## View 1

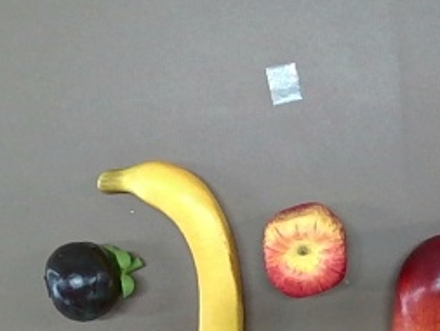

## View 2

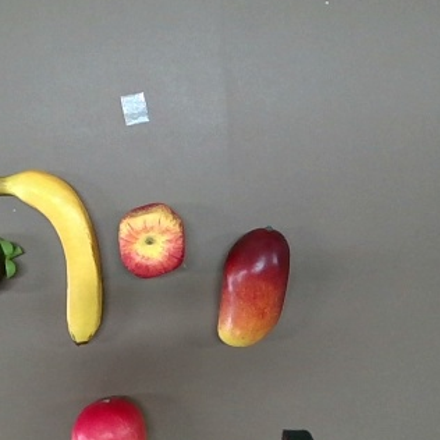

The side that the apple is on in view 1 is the right.
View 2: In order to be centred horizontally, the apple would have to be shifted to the right.
